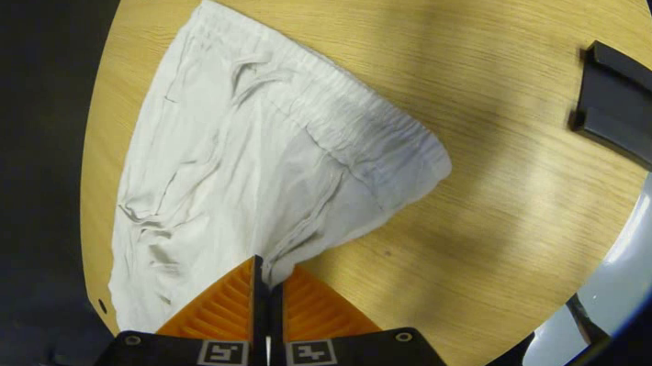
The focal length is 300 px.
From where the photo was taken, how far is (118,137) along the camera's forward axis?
364 millimetres

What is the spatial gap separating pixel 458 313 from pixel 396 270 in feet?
0.199

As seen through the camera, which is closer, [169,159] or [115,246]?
[169,159]

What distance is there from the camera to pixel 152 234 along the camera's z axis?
290 mm

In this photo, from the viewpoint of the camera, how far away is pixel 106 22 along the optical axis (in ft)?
1.217

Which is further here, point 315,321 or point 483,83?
point 483,83

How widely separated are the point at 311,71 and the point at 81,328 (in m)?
1.180

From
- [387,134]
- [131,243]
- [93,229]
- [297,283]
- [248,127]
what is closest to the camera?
[297,283]

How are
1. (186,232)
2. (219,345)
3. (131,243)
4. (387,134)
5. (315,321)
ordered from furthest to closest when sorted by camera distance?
(131,243) → (186,232) → (387,134) → (315,321) → (219,345)

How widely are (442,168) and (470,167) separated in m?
0.018

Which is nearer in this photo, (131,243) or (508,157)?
(508,157)

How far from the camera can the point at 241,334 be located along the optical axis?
0.084m

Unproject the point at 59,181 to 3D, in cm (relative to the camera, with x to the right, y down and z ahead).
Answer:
(-56.0, 2.6, 44.0)

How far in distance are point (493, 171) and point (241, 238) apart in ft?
0.616

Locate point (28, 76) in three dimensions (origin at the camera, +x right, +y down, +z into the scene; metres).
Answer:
(-0.513, -0.189, 0.280)

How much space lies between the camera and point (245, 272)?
127 mm

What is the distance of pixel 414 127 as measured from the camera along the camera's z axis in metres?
0.168

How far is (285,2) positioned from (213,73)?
101mm

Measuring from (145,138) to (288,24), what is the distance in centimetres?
23.9

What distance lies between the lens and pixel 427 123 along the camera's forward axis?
0.170m

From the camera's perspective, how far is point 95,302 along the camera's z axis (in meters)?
0.614

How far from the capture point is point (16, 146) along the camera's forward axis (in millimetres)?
315

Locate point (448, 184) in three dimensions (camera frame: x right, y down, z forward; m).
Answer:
(0.074, 0.004, 0.167)
